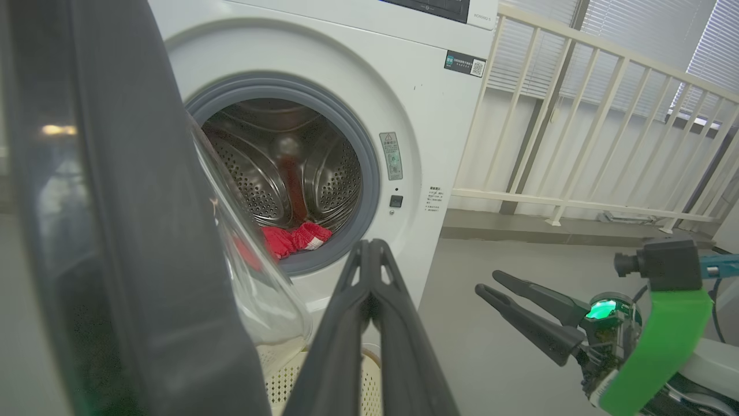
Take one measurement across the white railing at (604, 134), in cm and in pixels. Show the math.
Real size: about 86.4 cm
Edges: (583, 207), (630, 51)
Size in pixels = sqrt((630 - 583)^2 + (207 - 51)^2) = 163 px
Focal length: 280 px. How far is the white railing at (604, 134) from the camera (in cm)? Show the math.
Distance from the camera = focal length * real size / size in pixels = 280 * 86.4 / 163 = 148.4 cm
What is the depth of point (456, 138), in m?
0.458
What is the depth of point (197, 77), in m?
0.362
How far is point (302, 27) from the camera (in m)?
0.353
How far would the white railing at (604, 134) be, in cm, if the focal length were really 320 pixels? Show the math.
Distance from the camera = focal length * real size / size in pixels = 320 * 86.4 / 163 = 169.6 cm
